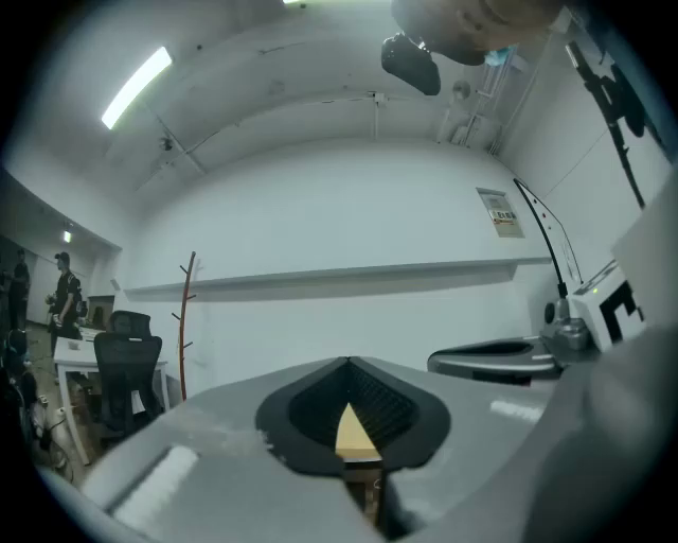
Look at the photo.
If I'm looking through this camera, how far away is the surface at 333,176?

roughly 123.3 cm

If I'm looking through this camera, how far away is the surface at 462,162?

roughly 122.3 cm

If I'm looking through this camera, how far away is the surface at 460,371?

roughly 10.1 cm

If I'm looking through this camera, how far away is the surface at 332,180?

roughly 121.7 cm

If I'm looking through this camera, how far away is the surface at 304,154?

roughly 138.8 cm

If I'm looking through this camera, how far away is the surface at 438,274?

roughly 105.5 cm

